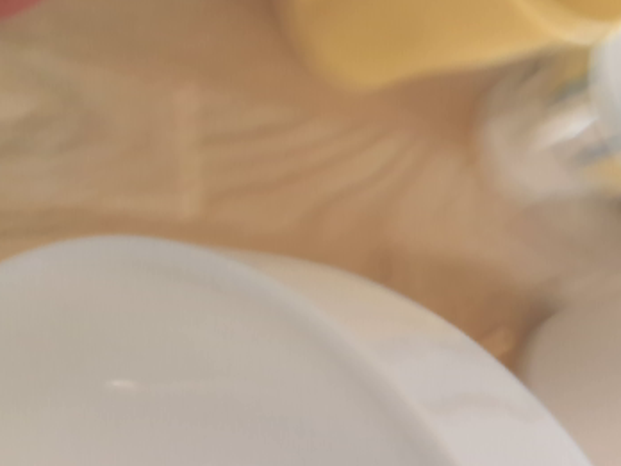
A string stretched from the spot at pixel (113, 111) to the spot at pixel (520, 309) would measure 21.2 centimetres.
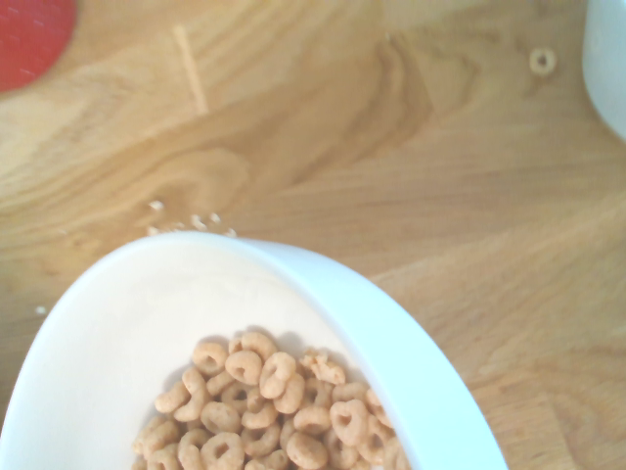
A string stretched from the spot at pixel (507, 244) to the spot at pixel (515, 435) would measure 7.6 centimetres.
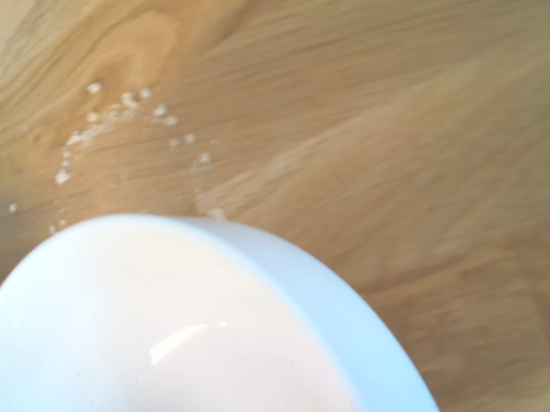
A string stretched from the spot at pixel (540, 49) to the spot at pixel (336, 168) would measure 6.8 centimetres.
